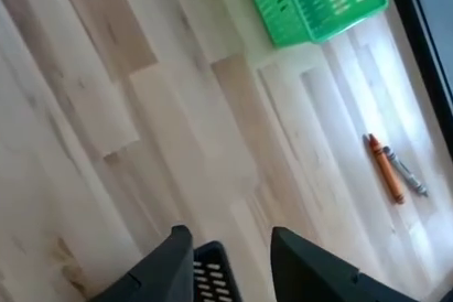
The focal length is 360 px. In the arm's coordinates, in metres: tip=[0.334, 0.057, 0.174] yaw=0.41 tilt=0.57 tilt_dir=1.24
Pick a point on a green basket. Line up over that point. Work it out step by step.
Green basket: at (321, 6)
Spot straight below the gripper: (124, 214)
Offset right in the image ≈ 0.203 m
Offset up in the image ≈ 0.213 m
Image right, in the arm's axes = (cos(yaw), sin(yaw)) = (cos(0.41), sin(0.41)) = (0.917, 0.399)
Image up, in the arm's axes = (-sin(yaw), cos(yaw)) = (-0.399, 0.917)
Move = offset right × image right + offset up × image up = 0.203 × (0.917, 0.399) + 0.213 × (-0.399, 0.917) = (0.101, 0.276) m
New position = tip + move = (0.334, 0.057) + (0.101, 0.276) = (0.435, 0.333) m
Length of the move = √(0.101² + 0.276²) = 0.294 m
Lined up to begin with (within 0.02 m)? 0.294 ≥ 0.02, so no
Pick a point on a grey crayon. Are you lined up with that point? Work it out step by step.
Grey crayon: at (413, 182)
Spot straight below the gripper: (124, 214)
Offset right in the image ≈ 0.346 m
Offset up in the image ≈ 0.031 m
Image right, in the arm's axes = (cos(yaw), sin(yaw)) = (cos(0.41), sin(0.41)) = (0.917, 0.399)
Image up, in the arm's axes = (-sin(yaw), cos(yaw)) = (-0.399, 0.917)
Move = offset right × image right + offset up × image up = 0.346 × (0.917, 0.399) + 0.031 × (-0.399, 0.917) = (0.305, 0.166) m
New position = tip + move = (0.334, 0.057) + (0.305, 0.166) = (0.639, 0.223) m
Length of the move = √(0.305² + 0.166²) = 0.347 m
Lined up (within 0.02 m)? 0.347 ≥ 0.02, so no
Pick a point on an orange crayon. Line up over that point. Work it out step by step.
Orange crayon: at (377, 148)
Spot straight below the gripper: (124, 214)
Offset right in the image ≈ 0.284 m
Offset up in the image ≈ 0.069 m
Image right, in the arm's axes = (cos(yaw), sin(yaw)) = (cos(0.41), sin(0.41)) = (0.917, 0.399)
Image up, in the arm's axes = (-sin(yaw), cos(yaw)) = (-0.399, 0.917)
Move = offset right × image right + offset up × image up = 0.284 × (0.917, 0.399) + 0.069 × (-0.399, 0.917) = (0.233, 0.177) m
New position = tip + move = (0.334, 0.057) + (0.233, 0.177) = (0.567, 0.234) m
Length of the move = √(0.233² + 0.177²) = 0.293 m
Lined up to begin with (within 0.02 m)? 0.293 ≥ 0.02, so no
